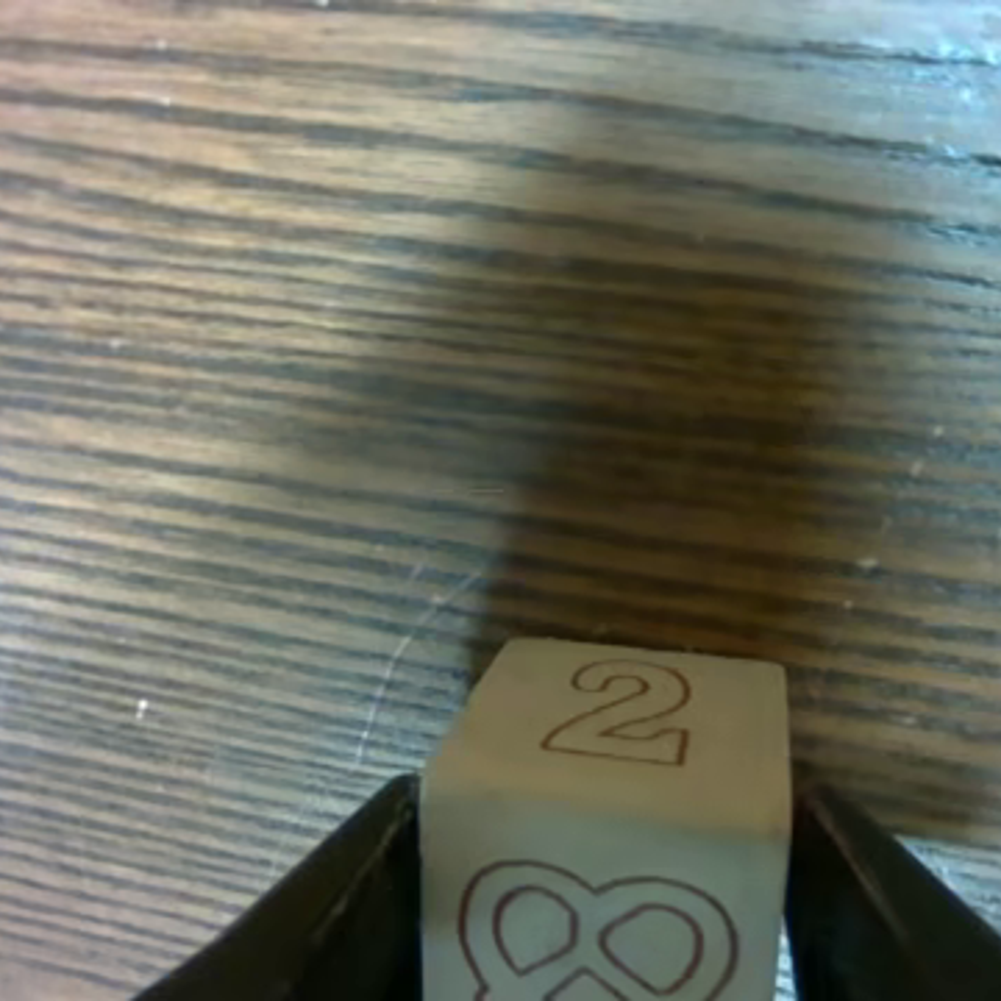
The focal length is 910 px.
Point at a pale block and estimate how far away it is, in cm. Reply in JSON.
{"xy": [604, 779], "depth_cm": 7.3}
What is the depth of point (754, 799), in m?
0.073
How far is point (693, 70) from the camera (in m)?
0.085
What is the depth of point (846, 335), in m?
0.089
